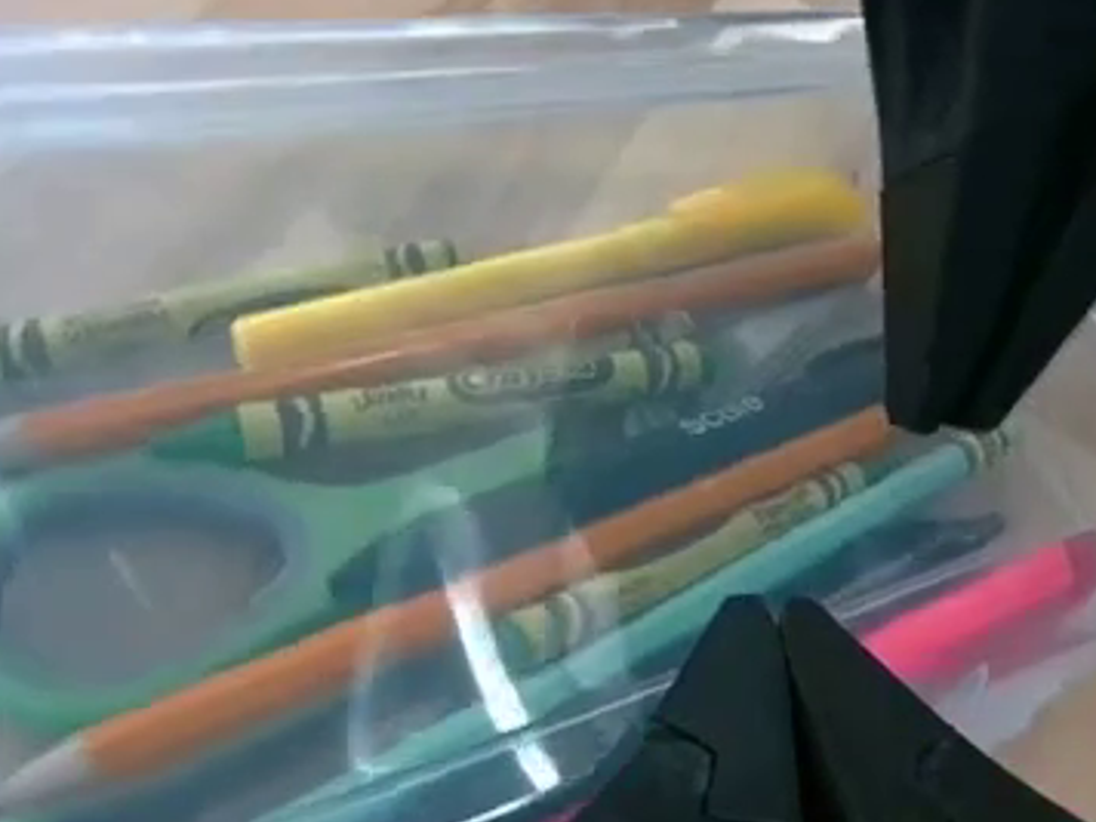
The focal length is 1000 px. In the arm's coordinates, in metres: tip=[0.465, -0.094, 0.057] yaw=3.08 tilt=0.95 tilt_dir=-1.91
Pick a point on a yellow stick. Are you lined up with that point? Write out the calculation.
Yellow stick: pixel (543, 253)
Going straight down, the gripper lands at: (610, 810)
Error right in the picture ≈ -0.022 m
Error up in the picture ≈ 0.113 m
Picture right, in the arm's axes = (cos(yaw), sin(yaw)) = (cos(3.08), sin(3.08)) = (-0.998, 0.062)
Picture up, in the arm's axes = (-sin(yaw), cos(yaw)) = (-0.062, -0.998)
Move = error right · picture right + error up · picture up = -0.022 · (-0.998, 0.062) + 0.113 · (-0.062, -0.998) = (0.015, -0.114) m
Goal = tip + move = (0.465, -0.094) + (0.015, -0.114) = (0.480, -0.208) m
Length of the move = √(0.015² + (-0.114)²) = 0.115 m
Lined up (within 0.02 m)? 0.115 ≥ 0.02, so no
